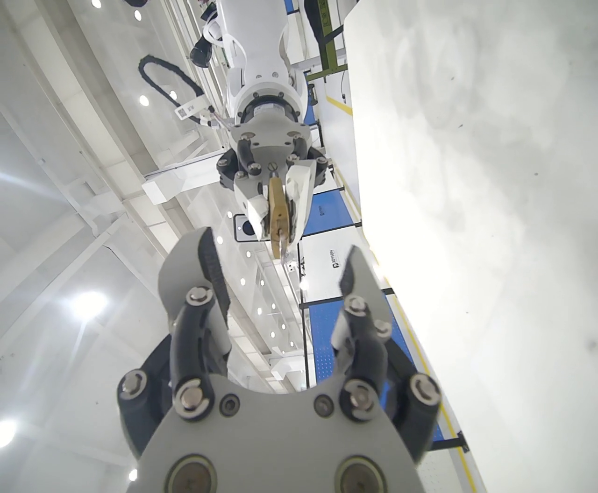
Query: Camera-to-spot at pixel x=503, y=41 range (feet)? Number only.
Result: 0.5
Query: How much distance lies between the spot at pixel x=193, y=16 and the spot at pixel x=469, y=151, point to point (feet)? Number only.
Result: 18.9
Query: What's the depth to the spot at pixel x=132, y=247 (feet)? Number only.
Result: 10.7
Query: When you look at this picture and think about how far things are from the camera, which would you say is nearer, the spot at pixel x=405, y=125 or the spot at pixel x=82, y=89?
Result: spot at pixel x=405, y=125
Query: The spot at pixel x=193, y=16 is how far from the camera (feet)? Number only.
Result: 12.3
